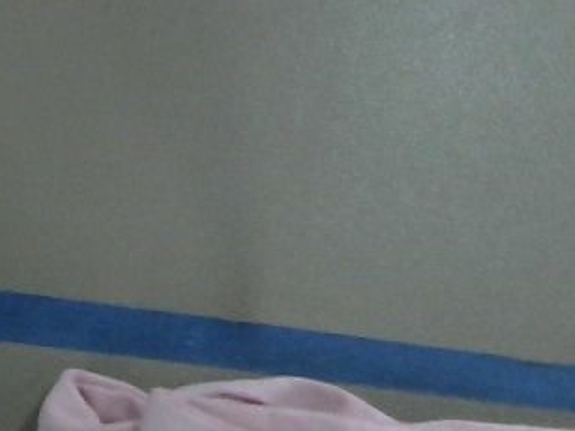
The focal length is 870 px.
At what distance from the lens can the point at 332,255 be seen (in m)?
0.191

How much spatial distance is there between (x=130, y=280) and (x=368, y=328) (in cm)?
5.1

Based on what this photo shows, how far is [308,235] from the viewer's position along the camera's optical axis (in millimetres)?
191

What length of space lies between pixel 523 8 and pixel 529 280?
0.066 metres

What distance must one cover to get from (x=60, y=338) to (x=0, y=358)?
12 millimetres

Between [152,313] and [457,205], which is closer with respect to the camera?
[152,313]

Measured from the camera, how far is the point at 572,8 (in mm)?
219

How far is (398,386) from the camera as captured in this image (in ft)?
0.615

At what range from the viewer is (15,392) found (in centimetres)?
17.0

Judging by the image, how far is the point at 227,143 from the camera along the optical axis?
0.627ft

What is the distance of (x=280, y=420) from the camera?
17.4cm

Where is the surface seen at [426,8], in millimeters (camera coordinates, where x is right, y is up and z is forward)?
(33, 49, 210)

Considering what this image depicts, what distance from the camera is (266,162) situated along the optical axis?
19.2cm

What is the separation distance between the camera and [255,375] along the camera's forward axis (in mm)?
181

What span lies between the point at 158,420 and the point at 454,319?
69 mm

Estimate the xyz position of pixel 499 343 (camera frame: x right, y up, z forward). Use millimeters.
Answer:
(45, -27, 195)

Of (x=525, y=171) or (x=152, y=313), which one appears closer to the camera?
(x=152, y=313)

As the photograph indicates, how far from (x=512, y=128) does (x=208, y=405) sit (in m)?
0.095

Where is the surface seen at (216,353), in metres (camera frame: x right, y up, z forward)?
(-0.015, -0.028, 0.181)

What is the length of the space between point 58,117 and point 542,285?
112 millimetres
